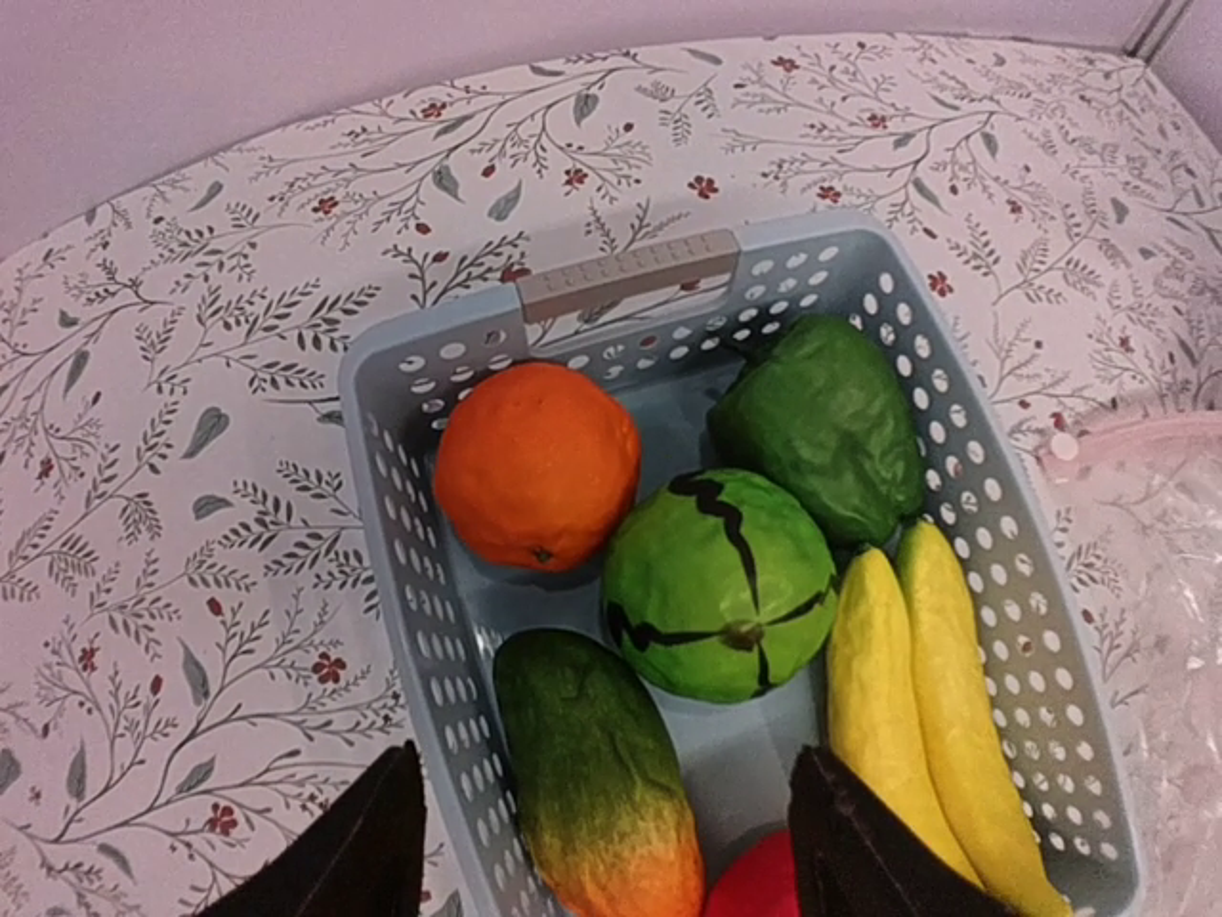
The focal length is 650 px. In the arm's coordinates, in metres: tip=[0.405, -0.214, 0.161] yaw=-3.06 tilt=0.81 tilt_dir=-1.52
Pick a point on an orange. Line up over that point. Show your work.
Orange: pixel (537, 476)
Where the gripper would land: (597, 733)
Gap right in the image ≈ -0.020 m
Gap up in the image ≈ 0.080 m
Image right, in the arm's axes = (cos(yaw), sin(yaw)) = (cos(-3.06), sin(-3.06)) = (-0.997, -0.082)
Image up, in the arm's axes = (-sin(yaw), cos(yaw)) = (0.082, -0.997)
Move = gap right × image right + gap up × image up = -0.020 × (-0.997, -0.082) + 0.080 × (0.082, -0.997) = (0.026, -0.078) m
Goal = tip + move = (0.405, -0.214) + (0.026, -0.078) = (0.431, -0.292) m
Length of the move = √(0.026² + (-0.078)²) = 0.082 m
Already lined up (within 0.02 m)? 0.082 ≥ 0.02, so no
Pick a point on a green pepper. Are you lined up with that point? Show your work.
Green pepper: pixel (812, 415)
Where the gripper would land: (597, 733)
Gap right in the image ≈ 0.074 m
Gap up in the image ≈ 0.103 m
Image right, in the arm's axes = (cos(yaw), sin(yaw)) = (cos(-3.06), sin(-3.06)) = (-0.997, -0.082)
Image up, in the arm's axes = (-sin(yaw), cos(yaw)) = (0.082, -0.997)
Move = gap right × image right + gap up × image up = 0.074 × (-0.997, -0.082) + 0.103 × (0.082, -0.997) = (-0.065, -0.109) m
Goal = tip + move = (0.405, -0.214) + (-0.065, -0.109) = (0.340, -0.323) m
Length of the move = √((-0.065)² + (-0.109)²) = 0.127 m
Lined up (within 0.02 m)? 0.127 ≥ 0.02, so no
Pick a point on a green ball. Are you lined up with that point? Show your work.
Green ball: pixel (718, 593)
Where the gripper would land: (597, 733)
Gap right in the image ≈ 0.033 m
Gap up in the image ≈ 0.041 m
Image right, in the arm's axes = (cos(yaw), sin(yaw)) = (cos(-3.06), sin(-3.06)) = (-0.997, -0.082)
Image up, in the arm's axes = (-sin(yaw), cos(yaw)) = (0.082, -0.997)
Move = gap right × image right + gap up × image up = 0.033 × (-0.997, -0.082) + 0.041 × (0.082, -0.997) = (-0.030, -0.044) m
Goal = tip + move = (0.405, -0.214) + (-0.030, -0.044) = (0.375, -0.258) m
Length of the move = √((-0.030)² + (-0.044)²) = 0.053 m
Lined up (within 0.02 m)? 0.053 ≥ 0.02, so no
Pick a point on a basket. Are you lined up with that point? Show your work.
Basket: pixel (774, 272)
Where the gripper would land: (597, 733)
Gap right in the image ≈ 0.067 m
Gap up in the image ≈ 0.163 m
Image right, in the arm's axes = (cos(yaw), sin(yaw)) = (cos(-3.06), sin(-3.06)) = (-0.997, -0.082)
Image up, in the arm's axes = (-sin(yaw), cos(yaw)) = (0.082, -0.997)
Move = gap right × image right + gap up × image up = 0.067 × (-0.997, -0.082) + 0.163 × (0.082, -0.997) = (-0.053, -0.168) m
Goal = tip + move = (0.405, -0.214) + (-0.053, -0.168) = (0.352, -0.382) m
Length of the move = √((-0.053)² + (-0.168)²) = 0.176 m
Lined up (within 0.02 m)? 0.176 ≥ 0.02, so no
